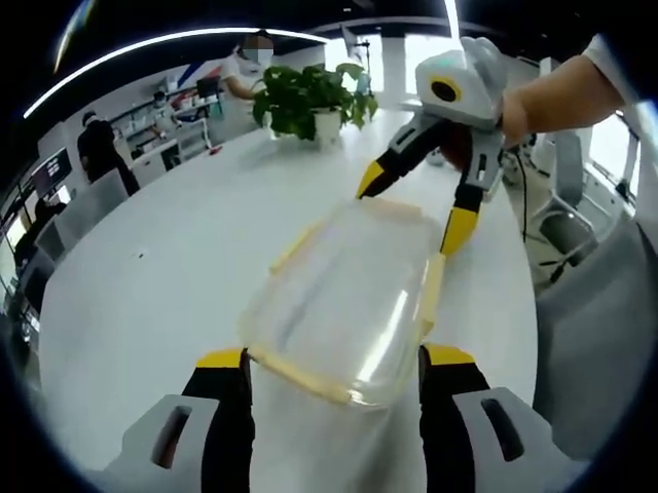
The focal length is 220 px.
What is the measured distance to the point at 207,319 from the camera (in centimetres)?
20.1

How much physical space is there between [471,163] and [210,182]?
589mm

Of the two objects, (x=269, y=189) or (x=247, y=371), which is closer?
(x=247, y=371)

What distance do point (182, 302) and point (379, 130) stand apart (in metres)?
0.880

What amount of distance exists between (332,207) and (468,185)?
231 millimetres

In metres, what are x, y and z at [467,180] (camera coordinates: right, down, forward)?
(0.107, -0.054, 0.147)

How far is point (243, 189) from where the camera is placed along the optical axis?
0.437 m

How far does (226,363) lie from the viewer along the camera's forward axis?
81 mm

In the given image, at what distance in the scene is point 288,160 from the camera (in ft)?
1.806

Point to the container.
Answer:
[343,298]

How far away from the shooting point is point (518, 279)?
0.680 ft

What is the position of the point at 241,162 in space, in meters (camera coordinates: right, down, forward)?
(-0.290, -0.261, 0.598)

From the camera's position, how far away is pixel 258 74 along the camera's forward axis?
107.3 cm

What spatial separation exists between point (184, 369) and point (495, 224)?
473mm

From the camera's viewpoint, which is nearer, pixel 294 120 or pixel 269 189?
pixel 269 189

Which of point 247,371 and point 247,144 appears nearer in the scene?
point 247,371

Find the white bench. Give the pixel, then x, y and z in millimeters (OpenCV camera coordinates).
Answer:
[163,267], at (-270, 33, 267)

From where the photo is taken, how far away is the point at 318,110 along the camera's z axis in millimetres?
526

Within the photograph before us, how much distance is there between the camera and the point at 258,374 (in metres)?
0.158
